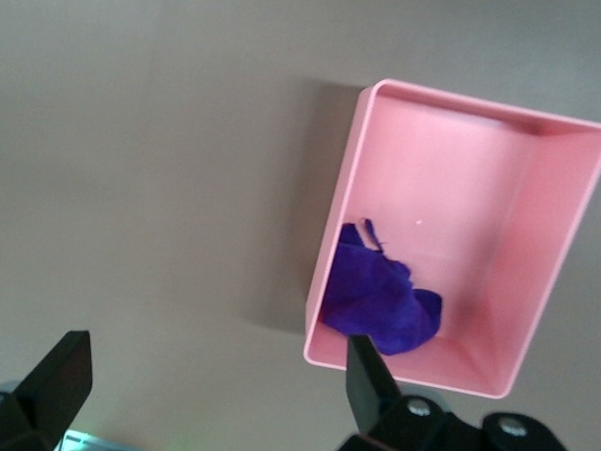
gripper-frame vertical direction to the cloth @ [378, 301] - Down.
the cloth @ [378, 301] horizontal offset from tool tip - 16.7 cm to the right.
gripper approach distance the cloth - 35.1 cm.
